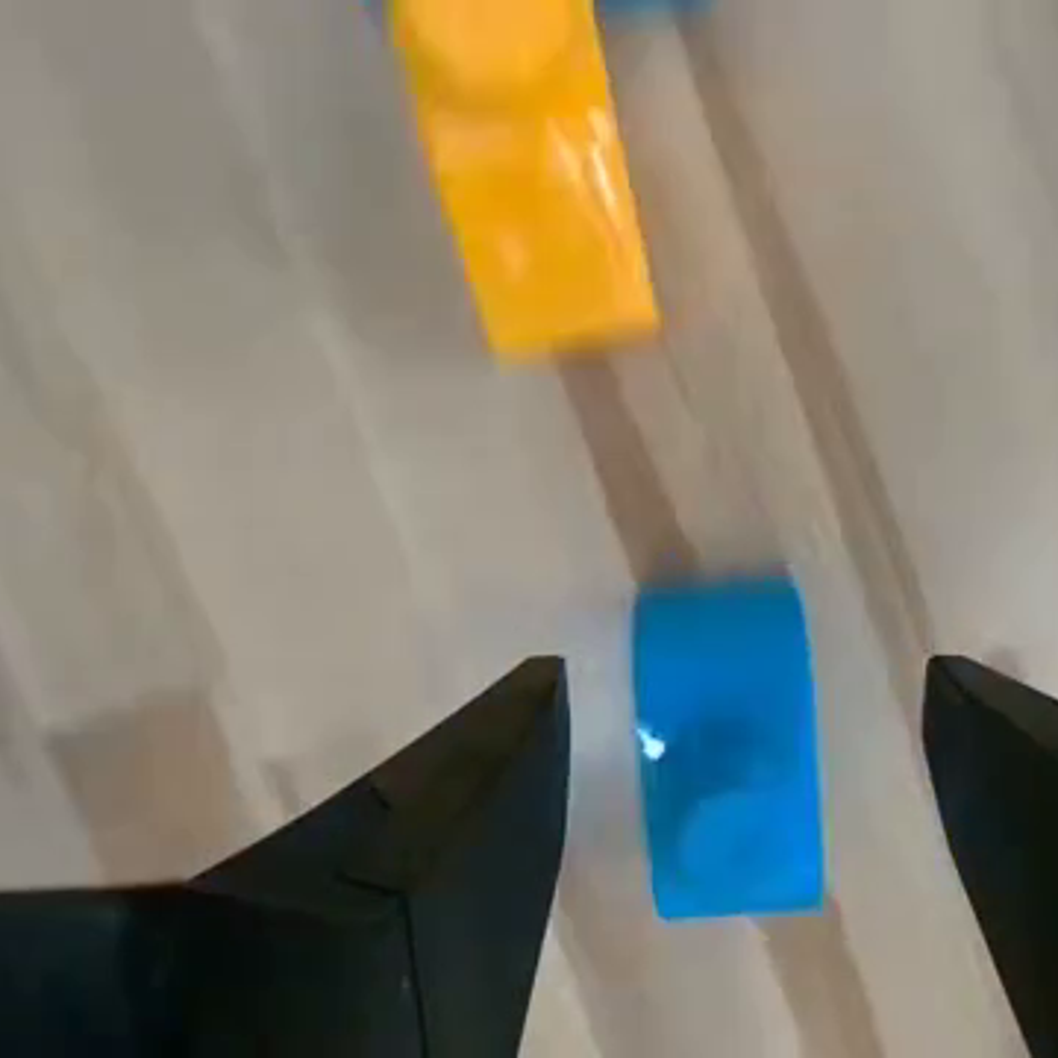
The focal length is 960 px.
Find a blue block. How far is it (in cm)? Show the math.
Pixel: (727, 733)
Edges: (717, 581), (738, 915)
Size in the image = sqrt((738 - 717)^2 + (915 - 581)^2) = 335 px
Physical size: about 6.0 cm
Depth = focal length * physical size / size in the image = 960 * 6.0 / 335 = 17.2 cm
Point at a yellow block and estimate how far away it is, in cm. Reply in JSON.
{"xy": [530, 171], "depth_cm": 15.5}
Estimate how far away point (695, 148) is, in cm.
18.9
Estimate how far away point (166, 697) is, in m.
0.21
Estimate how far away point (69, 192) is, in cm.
19.2
